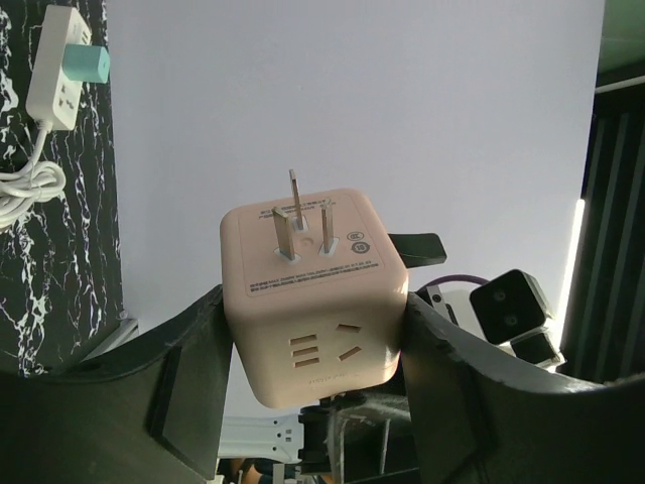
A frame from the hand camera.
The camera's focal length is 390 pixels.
How far does the camera sit from the spot at (544, 112) (inches)? Round it. Number only.

31

Does the spot at (281, 342) appear closer to the camera than the spot at (185, 154) in this picture? Write 1 for yes and 0 for no.

1

Ranking the spot at (534, 418) and the spot at (94, 90) by distance from the camera, which comes out farther?

spot at (94, 90)

How far is the spot at (430, 123) located from the spot at (544, 112) (inches)? Round it. Number only.

9

